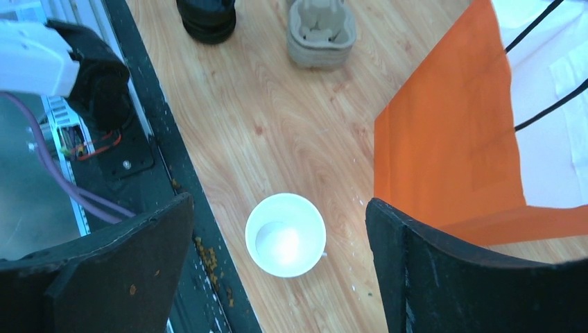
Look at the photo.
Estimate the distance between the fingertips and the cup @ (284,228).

289mm

